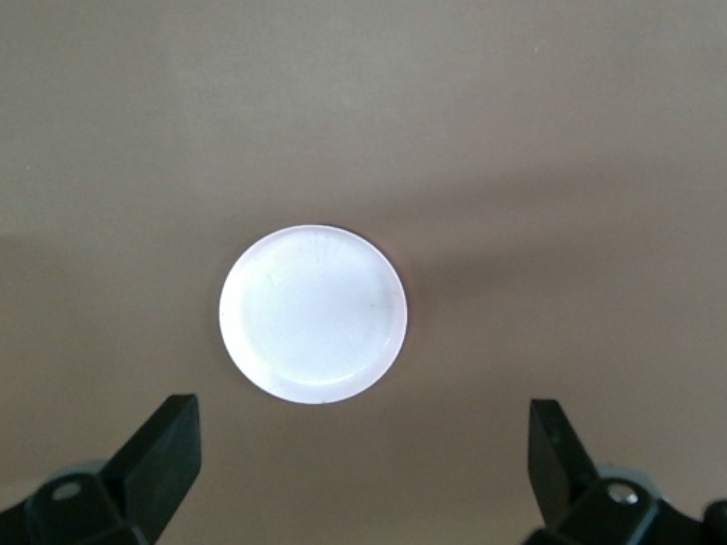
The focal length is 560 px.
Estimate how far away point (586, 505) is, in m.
0.10
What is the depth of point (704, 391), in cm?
60.9
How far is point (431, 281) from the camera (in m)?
0.58
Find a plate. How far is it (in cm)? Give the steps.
Position in the image: (311, 298)
Opposite edges: (220, 314), (406, 314)
Span in pixels = 406 − 220 = 186 px
Real span ≈ 18.4 cm
Distance from the camera = focal length × real span ÷ span in pixels = 560 × 18.4 ÷ 186 = 55.4 cm
